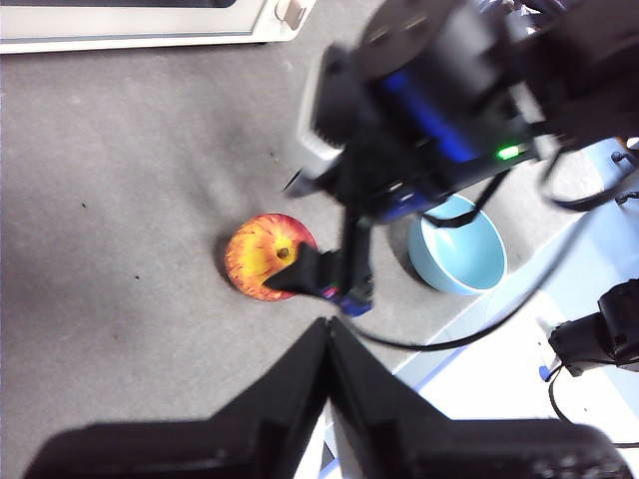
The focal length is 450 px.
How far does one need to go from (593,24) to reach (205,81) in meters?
0.385

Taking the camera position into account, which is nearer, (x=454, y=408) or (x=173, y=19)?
(x=173, y=19)

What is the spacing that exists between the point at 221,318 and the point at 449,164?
0.767 feet

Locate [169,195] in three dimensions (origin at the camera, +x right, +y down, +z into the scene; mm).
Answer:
(-140, -40, 405)

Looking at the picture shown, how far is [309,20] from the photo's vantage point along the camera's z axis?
0.616 m

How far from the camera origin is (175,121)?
44.1 cm

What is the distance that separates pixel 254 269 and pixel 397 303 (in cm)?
18.4

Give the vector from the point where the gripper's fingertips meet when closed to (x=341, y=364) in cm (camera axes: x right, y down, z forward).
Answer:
(0.2, -0.2, -2.4)

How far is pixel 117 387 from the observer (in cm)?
32.1

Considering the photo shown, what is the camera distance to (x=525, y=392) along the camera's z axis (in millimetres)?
516

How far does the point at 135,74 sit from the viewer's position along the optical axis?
0.443 m

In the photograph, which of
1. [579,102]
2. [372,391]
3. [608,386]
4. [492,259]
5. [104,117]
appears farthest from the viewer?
[608,386]

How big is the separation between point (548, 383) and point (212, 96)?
0.502 m

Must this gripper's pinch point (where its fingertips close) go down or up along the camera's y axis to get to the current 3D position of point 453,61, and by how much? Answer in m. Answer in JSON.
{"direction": "up", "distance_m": 0.108}

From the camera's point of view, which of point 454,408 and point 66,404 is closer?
point 66,404

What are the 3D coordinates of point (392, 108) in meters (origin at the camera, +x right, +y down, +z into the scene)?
(0.032, -0.064, 0.220)

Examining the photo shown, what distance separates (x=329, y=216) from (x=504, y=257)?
20.3 centimetres

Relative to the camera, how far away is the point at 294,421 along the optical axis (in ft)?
0.256

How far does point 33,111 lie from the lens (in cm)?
37.7

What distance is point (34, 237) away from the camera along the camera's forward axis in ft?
1.104

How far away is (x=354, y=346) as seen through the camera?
109 mm

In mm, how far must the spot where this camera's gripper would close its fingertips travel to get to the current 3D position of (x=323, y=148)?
137

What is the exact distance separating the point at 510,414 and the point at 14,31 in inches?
22.77

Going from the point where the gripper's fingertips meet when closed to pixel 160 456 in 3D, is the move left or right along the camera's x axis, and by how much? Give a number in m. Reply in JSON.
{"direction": "left", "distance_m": 0.020}

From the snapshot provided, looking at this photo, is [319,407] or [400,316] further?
[400,316]

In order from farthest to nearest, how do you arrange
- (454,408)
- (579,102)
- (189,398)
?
1. (454,408)
2. (189,398)
3. (579,102)

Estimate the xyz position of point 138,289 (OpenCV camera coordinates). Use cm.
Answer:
(-14.8, 3.9, 35.7)
